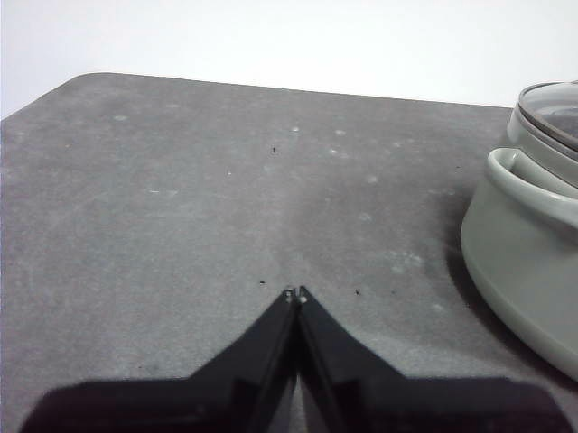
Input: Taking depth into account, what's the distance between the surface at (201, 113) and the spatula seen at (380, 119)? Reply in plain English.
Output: There isn't a spatula in this view.
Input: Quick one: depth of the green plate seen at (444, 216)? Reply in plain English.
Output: I can't spot any green plate.
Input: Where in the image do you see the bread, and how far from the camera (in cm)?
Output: I'd need a view that shows the bread, and this one doesn't.
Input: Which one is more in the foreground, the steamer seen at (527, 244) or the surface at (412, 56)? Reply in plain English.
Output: I'd say the steamer seen at (527, 244).
